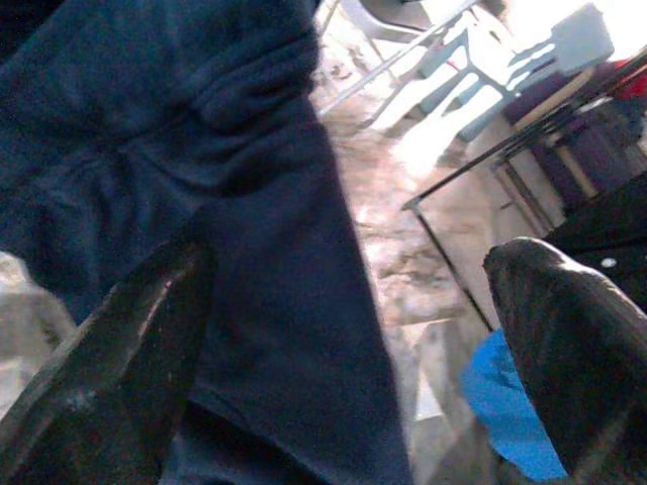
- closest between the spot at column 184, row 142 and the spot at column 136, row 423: The spot at column 136, row 423
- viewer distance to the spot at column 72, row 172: 0.122 m
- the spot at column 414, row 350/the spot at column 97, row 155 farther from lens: The spot at column 414, row 350
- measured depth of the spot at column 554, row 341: 0.075 m
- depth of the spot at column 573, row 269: 0.073 m
